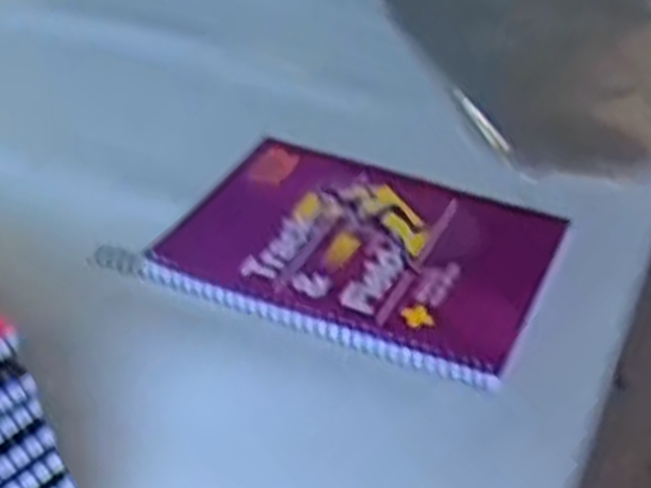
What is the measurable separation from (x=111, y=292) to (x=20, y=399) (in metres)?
0.190

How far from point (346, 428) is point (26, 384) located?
17.1cm

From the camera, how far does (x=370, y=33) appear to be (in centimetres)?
75.9

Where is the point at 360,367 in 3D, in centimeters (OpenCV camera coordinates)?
(1.6, 5.9, 50.8)

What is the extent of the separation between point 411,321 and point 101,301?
0.154 meters

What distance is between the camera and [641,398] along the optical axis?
126.6cm

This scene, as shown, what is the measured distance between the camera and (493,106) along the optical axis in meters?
1.161

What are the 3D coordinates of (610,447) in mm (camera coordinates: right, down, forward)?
(338, 241, 1264)

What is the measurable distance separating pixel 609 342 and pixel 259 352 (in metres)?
0.188

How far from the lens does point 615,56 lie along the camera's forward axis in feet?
3.325

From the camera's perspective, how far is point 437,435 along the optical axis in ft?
1.600

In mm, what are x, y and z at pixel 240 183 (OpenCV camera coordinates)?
(-49, -35, 623)

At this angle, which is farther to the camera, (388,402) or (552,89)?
(552,89)

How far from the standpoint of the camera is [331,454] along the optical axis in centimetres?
47.1

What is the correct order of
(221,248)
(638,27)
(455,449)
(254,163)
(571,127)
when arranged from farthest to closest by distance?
(571,127) → (638,27) → (254,163) → (221,248) → (455,449)

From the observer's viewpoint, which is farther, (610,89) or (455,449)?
(610,89)

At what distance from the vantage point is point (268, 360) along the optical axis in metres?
0.505

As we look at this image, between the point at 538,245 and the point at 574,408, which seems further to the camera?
the point at 538,245

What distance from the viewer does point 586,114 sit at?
3.487ft

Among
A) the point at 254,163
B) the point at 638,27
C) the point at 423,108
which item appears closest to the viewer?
the point at 254,163

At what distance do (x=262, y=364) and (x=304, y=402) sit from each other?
0.096 ft

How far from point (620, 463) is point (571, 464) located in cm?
81.5

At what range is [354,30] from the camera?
766mm
